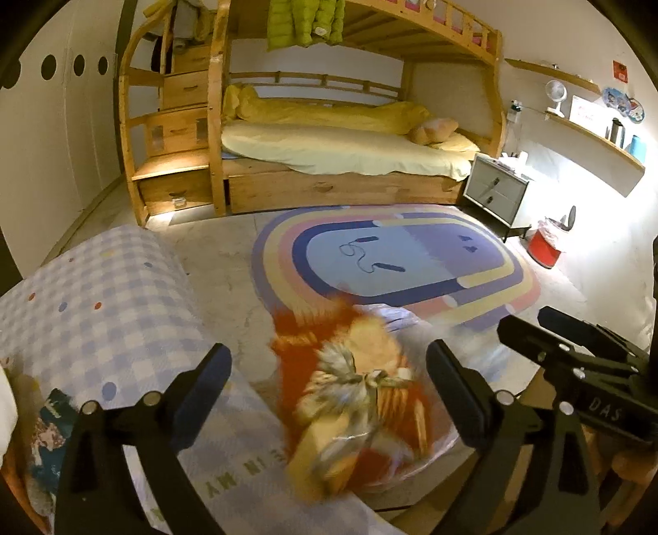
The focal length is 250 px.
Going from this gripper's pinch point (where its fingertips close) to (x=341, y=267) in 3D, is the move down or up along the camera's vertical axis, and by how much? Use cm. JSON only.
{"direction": "up", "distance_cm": 7.6}

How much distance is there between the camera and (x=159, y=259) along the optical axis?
0.258 meters

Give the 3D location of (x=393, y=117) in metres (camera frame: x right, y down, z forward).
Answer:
(0.642, -1.570, 2.056)

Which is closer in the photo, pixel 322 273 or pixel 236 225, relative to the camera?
pixel 322 273

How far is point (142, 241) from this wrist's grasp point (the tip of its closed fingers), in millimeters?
288

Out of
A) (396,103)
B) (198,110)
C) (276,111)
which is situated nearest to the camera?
(198,110)

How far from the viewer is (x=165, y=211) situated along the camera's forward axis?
1.134m

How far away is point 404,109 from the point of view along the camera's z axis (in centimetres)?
208.4

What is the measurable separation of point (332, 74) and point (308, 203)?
5.812 ft

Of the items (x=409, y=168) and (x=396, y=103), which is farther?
(x=396, y=103)

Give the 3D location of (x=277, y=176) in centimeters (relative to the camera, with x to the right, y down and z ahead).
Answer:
(-23.5, -47.3, 109.7)

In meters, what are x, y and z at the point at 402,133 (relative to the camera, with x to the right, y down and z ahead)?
(0.686, -1.334, 1.992)

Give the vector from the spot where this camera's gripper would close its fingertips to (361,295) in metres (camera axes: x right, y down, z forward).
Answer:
(0.110, 0.021, 0.693)

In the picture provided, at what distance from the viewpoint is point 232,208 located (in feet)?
3.710

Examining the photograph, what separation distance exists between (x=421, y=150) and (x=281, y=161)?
978mm

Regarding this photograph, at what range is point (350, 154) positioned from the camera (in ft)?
3.698

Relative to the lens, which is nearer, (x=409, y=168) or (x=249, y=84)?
(x=409, y=168)

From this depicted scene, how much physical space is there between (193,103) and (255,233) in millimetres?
1151

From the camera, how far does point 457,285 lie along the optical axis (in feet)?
3.018

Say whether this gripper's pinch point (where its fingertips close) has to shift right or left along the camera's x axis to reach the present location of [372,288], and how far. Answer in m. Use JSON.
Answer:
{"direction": "right", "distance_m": 0.153}

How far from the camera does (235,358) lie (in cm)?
60.2

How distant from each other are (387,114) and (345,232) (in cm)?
178.2

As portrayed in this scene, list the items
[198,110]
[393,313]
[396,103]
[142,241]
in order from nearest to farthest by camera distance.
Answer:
1. [142,241]
2. [393,313]
3. [198,110]
4. [396,103]

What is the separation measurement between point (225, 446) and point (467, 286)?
1.027 m

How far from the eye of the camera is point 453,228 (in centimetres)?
130.4

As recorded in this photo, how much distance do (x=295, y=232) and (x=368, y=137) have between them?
917 mm

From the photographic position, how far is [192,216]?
3.713 ft
